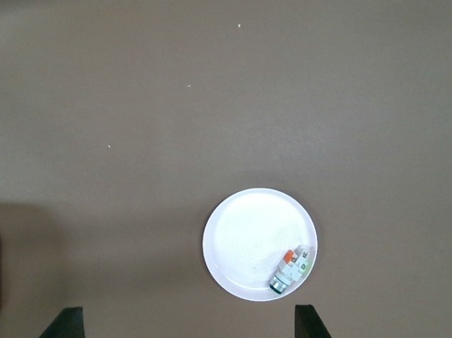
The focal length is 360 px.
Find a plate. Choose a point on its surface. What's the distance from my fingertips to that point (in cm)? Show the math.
Where the fingertips would meet: pixel (189, 312), depth ≈ 16.4 cm
Plate: pixel (259, 224), depth ≈ 58.9 cm
Forward = object depth − fingertip depth = 58.9 − 16.4 = 42.5 cm
Right of the fingertips ≈ 8.7 cm
Down from the fingertips ≈ 1.0 cm
Straight-line distance = √(forward² + right² + down²) = √(42.5² + 8.7² + 1.0²) = 43.4 cm
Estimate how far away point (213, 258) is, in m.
0.59
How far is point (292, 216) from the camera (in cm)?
58.3
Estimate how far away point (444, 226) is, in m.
0.58
